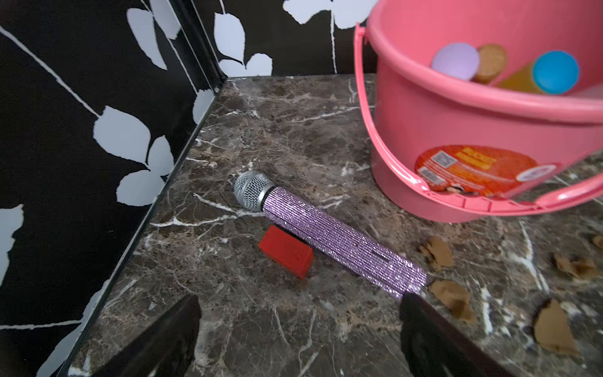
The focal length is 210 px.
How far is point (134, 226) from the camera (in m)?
0.346
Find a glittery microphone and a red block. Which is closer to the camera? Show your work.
Glittery microphone: pixel (392, 272), depth ≈ 20.1 cm
Red block: pixel (279, 245), depth ≈ 23.6 cm
Compare the depths: 20.1 < 23.6
Answer: glittery microphone
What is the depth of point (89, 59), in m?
0.287
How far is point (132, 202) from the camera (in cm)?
34.5
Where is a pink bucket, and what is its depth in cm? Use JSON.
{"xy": [478, 140], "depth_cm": 14.2}
